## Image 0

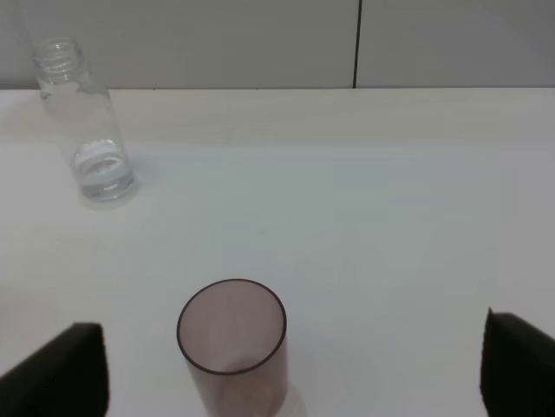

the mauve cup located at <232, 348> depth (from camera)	15.8 in
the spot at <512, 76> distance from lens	27.9 in
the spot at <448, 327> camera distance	17.2 in
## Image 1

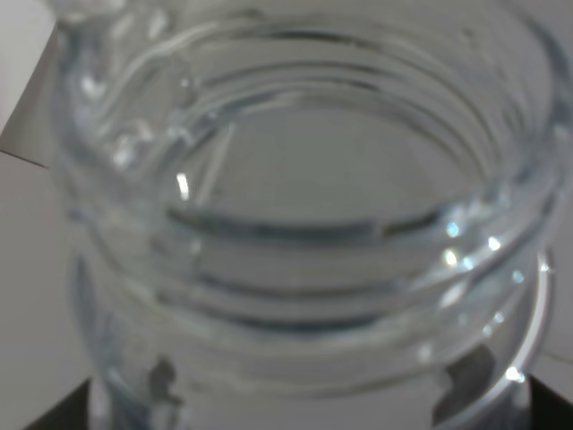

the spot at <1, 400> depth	14.8 in
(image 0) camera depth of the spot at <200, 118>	26.4 in
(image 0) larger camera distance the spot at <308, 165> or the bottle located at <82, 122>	the spot at <308, 165>
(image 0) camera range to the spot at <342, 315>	17.5 in
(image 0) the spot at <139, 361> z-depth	16.5 in
